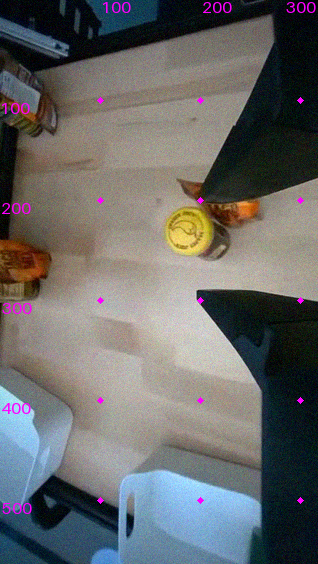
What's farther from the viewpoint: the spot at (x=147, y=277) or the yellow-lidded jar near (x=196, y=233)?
the spot at (x=147, y=277)
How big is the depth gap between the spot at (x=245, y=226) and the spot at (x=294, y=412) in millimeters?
328 mm
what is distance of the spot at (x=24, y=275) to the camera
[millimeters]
448 mm
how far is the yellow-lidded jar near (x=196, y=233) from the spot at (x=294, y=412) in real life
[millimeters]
252 mm
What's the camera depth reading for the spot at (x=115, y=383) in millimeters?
439 mm
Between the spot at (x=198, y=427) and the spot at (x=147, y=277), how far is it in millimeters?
219 mm
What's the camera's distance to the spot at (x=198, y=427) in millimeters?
386 mm
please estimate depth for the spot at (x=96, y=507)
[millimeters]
437 mm
